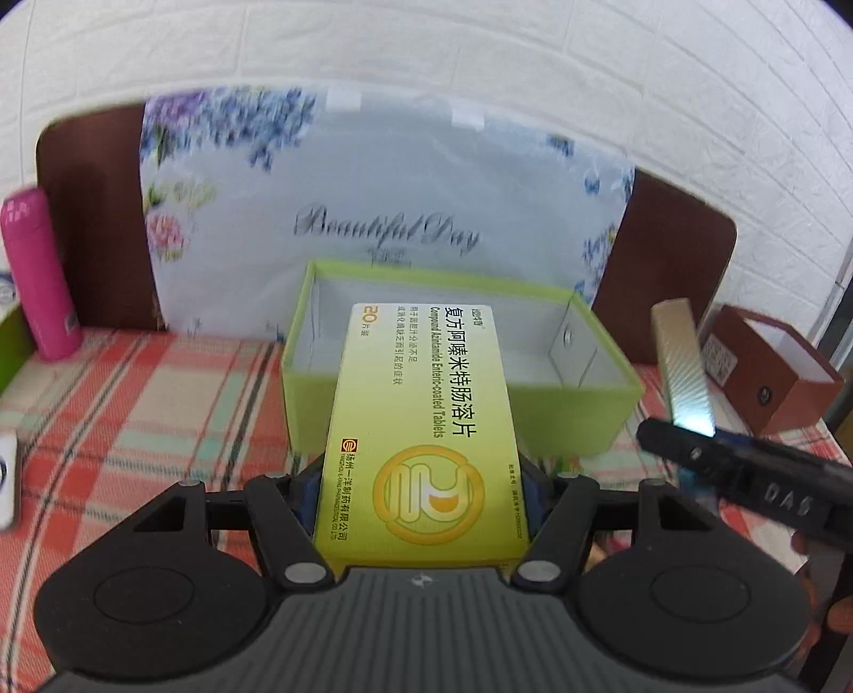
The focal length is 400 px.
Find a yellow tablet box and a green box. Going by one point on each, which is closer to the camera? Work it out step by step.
Yellow tablet box: pixel (421, 475), depth ≈ 11.1 cm
Green box: pixel (587, 369), depth ≈ 36.7 cm
Comparison: 11.1 < 36.7
Answer: yellow tablet box
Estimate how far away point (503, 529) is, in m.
0.10
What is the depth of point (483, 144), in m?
0.31
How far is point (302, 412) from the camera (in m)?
0.26
